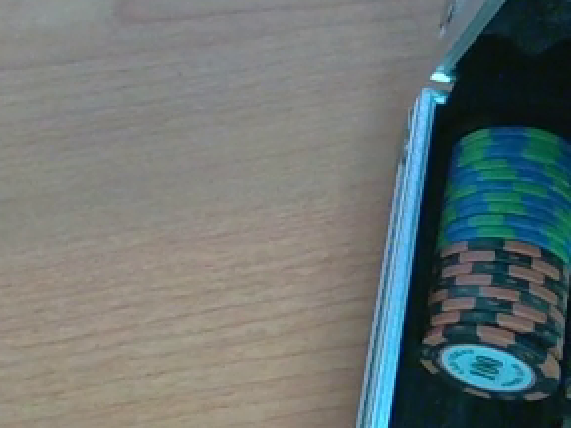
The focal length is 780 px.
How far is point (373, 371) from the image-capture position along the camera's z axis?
0.232m

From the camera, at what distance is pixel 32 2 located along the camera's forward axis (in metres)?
0.290

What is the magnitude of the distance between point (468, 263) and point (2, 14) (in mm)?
193

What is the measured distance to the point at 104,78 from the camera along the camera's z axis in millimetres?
283

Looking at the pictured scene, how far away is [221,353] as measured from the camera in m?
0.258

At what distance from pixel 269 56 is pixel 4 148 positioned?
0.103 meters

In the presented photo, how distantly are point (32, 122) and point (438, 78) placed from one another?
0.143 metres

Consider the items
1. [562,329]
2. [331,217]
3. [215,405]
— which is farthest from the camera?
[331,217]

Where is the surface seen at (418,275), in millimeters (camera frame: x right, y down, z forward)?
(40, 18, 244)

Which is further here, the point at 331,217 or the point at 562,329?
the point at 331,217

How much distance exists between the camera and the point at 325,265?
0.269 m

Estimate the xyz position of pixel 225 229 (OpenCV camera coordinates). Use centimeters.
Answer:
(-2.1, 0.5, 27.0)

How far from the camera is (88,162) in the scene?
10.76 inches

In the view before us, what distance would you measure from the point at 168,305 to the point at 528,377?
113 mm

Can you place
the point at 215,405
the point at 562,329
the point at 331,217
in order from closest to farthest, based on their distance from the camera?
the point at 562,329 → the point at 215,405 → the point at 331,217

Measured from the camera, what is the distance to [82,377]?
252mm

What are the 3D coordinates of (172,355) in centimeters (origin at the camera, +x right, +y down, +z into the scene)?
(-3.8, 4.7, 25.7)

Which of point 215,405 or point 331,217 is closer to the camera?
point 215,405

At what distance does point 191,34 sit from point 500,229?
0.438 ft

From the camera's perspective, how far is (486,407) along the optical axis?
0.254 metres

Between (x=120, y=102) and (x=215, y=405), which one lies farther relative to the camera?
(x=120, y=102)

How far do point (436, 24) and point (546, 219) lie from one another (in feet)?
0.320

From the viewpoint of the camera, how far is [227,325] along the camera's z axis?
26.1 cm
